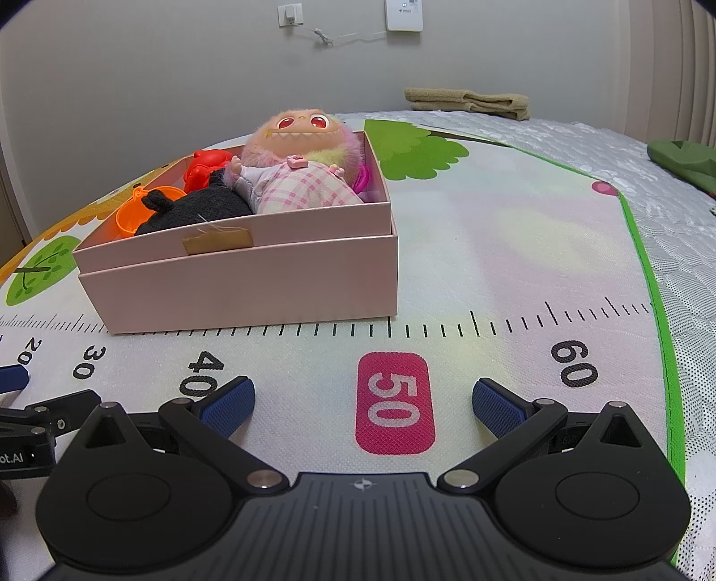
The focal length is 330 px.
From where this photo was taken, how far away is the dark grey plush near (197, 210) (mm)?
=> 167 mm from the camera.
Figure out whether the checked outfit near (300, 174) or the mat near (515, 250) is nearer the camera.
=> The checked outfit sits closer.
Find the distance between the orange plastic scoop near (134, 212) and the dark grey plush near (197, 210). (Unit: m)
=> Looks like 0.083 m.
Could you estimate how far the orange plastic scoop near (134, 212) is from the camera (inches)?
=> Looks like 7.8 in.
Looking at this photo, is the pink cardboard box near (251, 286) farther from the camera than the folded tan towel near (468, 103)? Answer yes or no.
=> no
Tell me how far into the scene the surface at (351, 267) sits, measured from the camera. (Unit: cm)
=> I'd say 16.1 cm.
